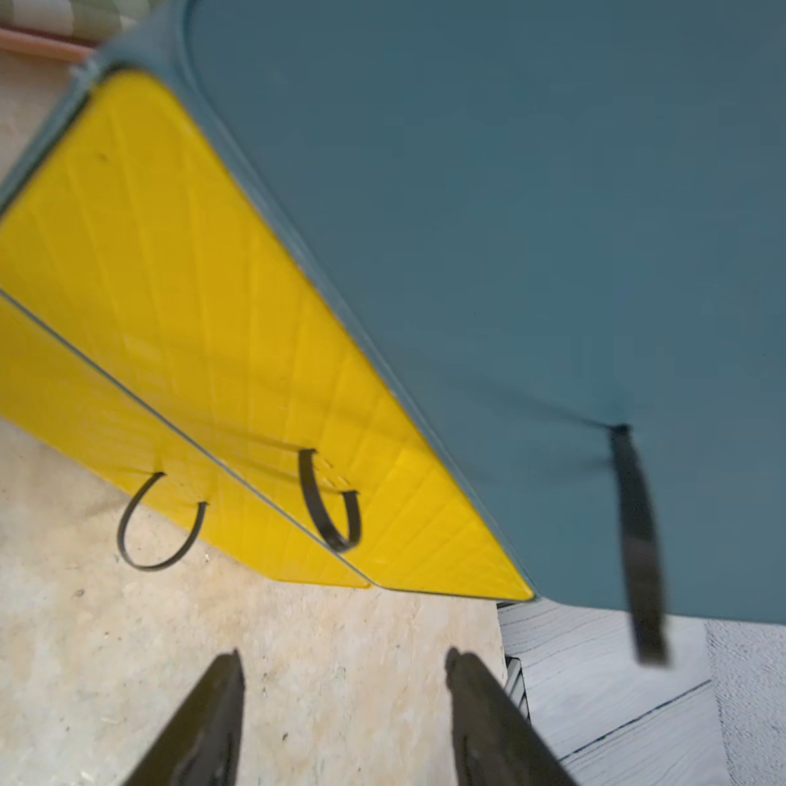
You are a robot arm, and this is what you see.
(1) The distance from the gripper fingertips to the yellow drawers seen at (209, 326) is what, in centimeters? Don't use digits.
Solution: Seven centimetres.
